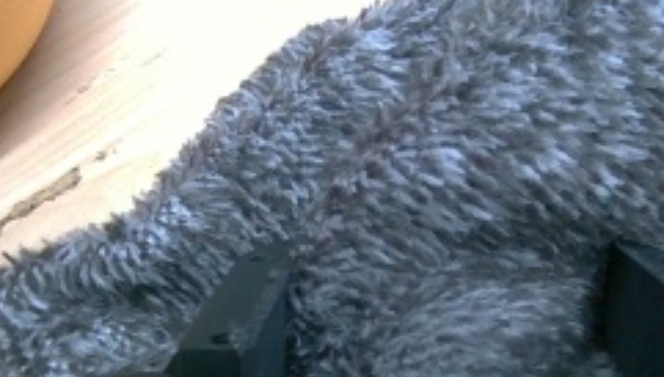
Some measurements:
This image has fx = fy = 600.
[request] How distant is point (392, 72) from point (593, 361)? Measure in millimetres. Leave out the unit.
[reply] 57
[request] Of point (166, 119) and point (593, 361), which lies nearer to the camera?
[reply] point (593, 361)
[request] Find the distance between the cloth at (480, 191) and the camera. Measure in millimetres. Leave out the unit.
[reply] 88
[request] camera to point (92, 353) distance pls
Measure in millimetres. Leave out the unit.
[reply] 99
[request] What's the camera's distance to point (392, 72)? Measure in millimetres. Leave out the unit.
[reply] 101
